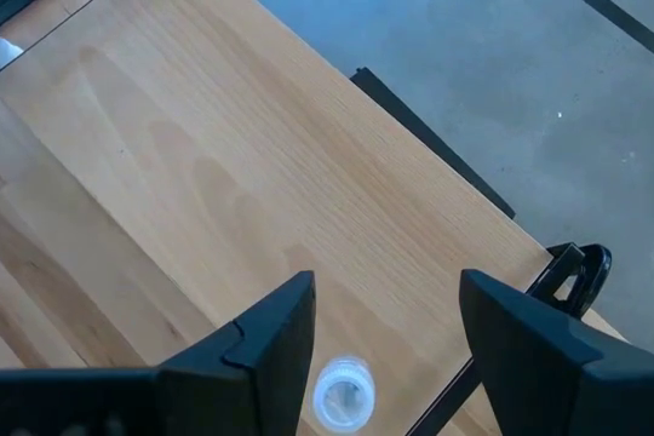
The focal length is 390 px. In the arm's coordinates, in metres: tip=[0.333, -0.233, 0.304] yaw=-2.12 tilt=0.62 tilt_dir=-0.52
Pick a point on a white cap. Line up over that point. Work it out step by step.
White cap: at (344, 391)
Spot straight below the gripper: (376, 306)
Offset right in the image ≈ -0.018 m
Offset up in the image ≈ -0.045 m
Image right, in the arm's axes = (cos(yaw), sin(yaw)) = (cos(-2.12), sin(-2.12)) = (-0.522, -0.853)
Image up, in the arm's axes = (-sin(yaw), cos(yaw)) = (0.853, -0.522)
Move = offset right × image right + offset up × image up = -0.018 × (-0.522, -0.853) + (-0.045) × (0.853, -0.522) = (-0.029, 0.039) m
Goal = tip + move = (0.333, -0.233) + (-0.029, 0.039) = (0.304, -0.194) m
Distance to move = √((-0.029)² + 0.039²) = 0.049 m
Lined up before moving (within 0.02 m)? 0.049 ≥ 0.02, so no
